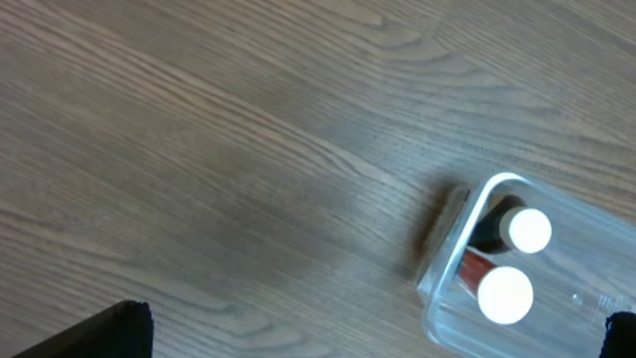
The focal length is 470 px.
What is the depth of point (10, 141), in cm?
38.3
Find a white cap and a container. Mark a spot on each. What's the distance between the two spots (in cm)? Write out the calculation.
White cap: at (505, 287), depth ≈ 28.4 cm
Container: at (604, 269), depth ≈ 44.1 cm
Difference in the image plane ≈ 13.9 cm
Depth difference = 44.1 - 28.4 = 15.7 cm
Distance = sqrt(difference in the image plane^2 + depth difference^2) = sqrt(13.9^2 + 15.7^2) = 21.0 cm
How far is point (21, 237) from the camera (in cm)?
38.2
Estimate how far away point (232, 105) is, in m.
0.405
